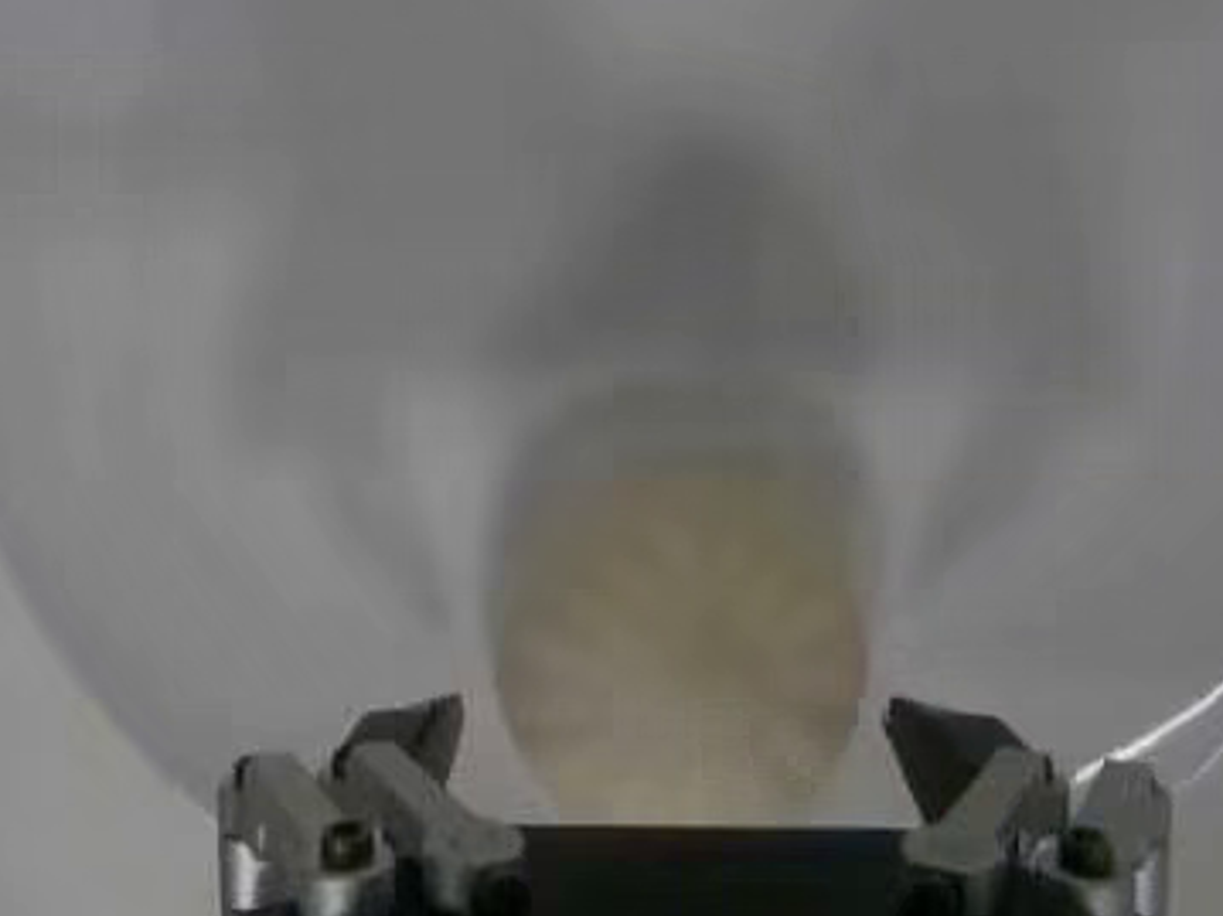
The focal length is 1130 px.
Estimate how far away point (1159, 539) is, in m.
0.26
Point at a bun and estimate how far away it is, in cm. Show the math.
Pixel: (683, 645)
Edge pixels: (499, 643), (860, 643)
Size in pixels = 860 − 499 = 361 px
Physical size ≈ 8.2 cm
Depth = focal length × physical size ÷ size in pixels = 1130 × 8.2 ÷ 361 = 25.7 cm
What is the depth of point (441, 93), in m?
0.23
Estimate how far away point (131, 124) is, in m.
0.23
